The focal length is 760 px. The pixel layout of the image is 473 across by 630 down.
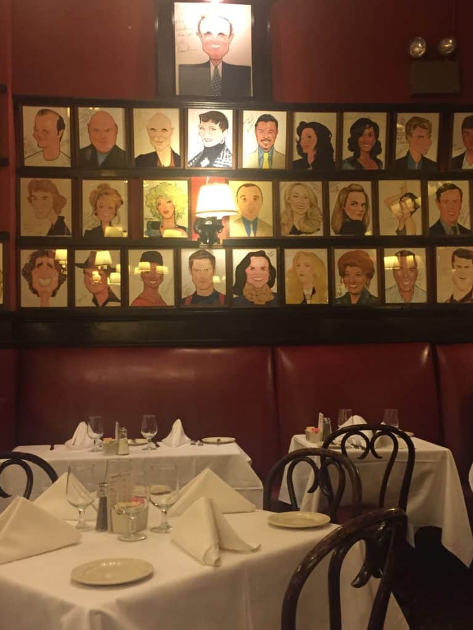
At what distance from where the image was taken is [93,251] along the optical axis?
528cm

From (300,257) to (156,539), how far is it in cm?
358

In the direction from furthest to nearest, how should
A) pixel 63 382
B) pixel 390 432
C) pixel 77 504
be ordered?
pixel 63 382, pixel 390 432, pixel 77 504

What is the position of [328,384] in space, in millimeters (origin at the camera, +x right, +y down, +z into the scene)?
(637, 479, 5246)

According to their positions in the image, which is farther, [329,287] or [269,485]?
[329,287]

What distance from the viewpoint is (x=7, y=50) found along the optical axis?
5.11 m

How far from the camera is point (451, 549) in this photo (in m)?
3.88

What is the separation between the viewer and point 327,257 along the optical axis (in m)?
5.50

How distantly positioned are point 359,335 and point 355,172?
3.93ft

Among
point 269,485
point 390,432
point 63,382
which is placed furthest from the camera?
point 63,382

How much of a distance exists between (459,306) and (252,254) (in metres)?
1.57

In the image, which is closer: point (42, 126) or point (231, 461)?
point (231, 461)

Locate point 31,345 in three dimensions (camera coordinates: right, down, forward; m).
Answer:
(-1.40, 0.21, 5.16)

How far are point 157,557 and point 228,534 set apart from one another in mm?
189

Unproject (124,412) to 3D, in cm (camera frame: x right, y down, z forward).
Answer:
(-74, 65, 503)

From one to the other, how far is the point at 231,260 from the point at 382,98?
1.67 metres

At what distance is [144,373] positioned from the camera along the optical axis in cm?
511

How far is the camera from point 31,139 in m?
5.23

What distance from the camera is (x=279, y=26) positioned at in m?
5.53

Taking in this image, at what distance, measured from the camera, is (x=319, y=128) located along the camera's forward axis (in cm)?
552

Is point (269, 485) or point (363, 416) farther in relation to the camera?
point (363, 416)

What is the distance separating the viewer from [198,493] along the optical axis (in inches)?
93.7

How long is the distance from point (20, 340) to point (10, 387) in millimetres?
366
